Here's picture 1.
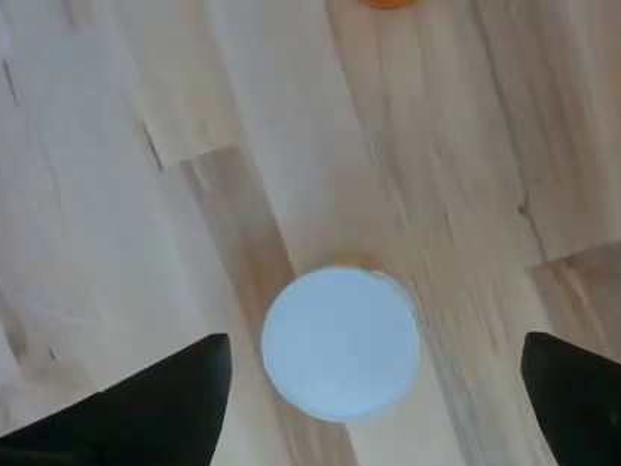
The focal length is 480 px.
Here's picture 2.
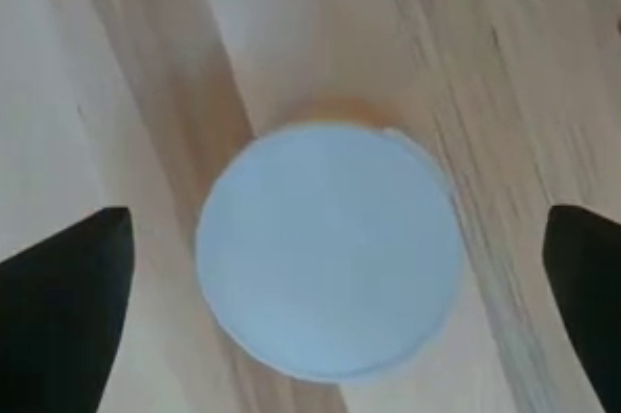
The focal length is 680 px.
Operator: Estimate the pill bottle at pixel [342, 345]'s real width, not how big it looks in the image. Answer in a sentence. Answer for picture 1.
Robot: The pill bottle at pixel [342, 345] is roughly 0.044 m across.
